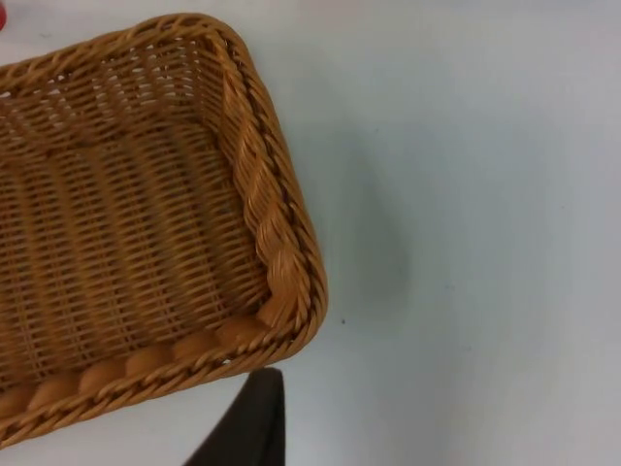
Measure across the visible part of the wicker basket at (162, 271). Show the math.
Physical size ≈ 19.2 cm
Edge pixels: (66, 48), (173, 391)
Size in the image = √((173 - 66)² + (391 - 48)²) = 359 px
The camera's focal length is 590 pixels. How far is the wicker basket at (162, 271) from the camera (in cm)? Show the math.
Distance from the camera = focal length × physical size / size in the image = 590 × 19.2 / 359 = 31.6 cm
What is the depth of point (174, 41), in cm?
32.8
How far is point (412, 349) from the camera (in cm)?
34.0
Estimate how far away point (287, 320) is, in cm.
28.6
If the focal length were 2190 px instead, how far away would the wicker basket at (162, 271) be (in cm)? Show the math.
Distance from the camera = focal length × physical size / size in the image = 2190 × 19.2 / 359 = 117.1 cm
